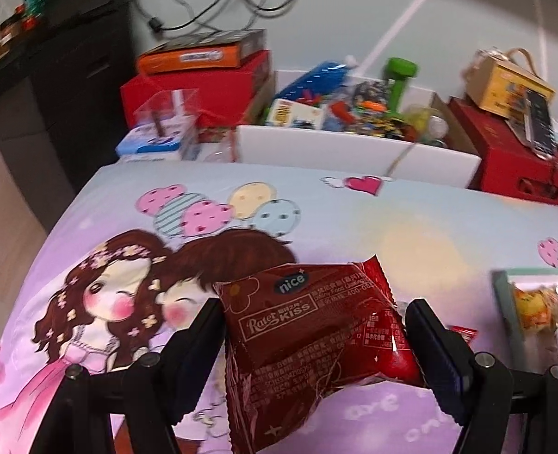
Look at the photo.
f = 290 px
Q1. How far is the surface at column 505, row 34 located from the surface at column 424, row 248, in inches? Round it. Number only.
A1. 25

Q2. How far is the surface at column 346, row 48 located from the surface at column 529, row 242, in inches? Round it. Number only.
A2. 22

Q3. How far is the surface at column 273, row 354 located from the surface at column 390, row 144, in inches? Round it. Number only.
A3. 15

Q4. what is distance of the surface at column 273, row 354 to the camera
Measure in inches. Round it. Number only.
A4. 3

Q5. Can you tell me whether the surface at column 346, row 48 or the surface at column 475, row 273 is closer to the camera?
A5. surface at column 475, row 273

Q6. The surface at column 390, row 144 is how far from the camera, in inches? Round it. Number only.
A6. 16

Q7. How far away from the viewer does the surface at column 505, row 34 sit, in inches? Round it. Number only.
A7. 16

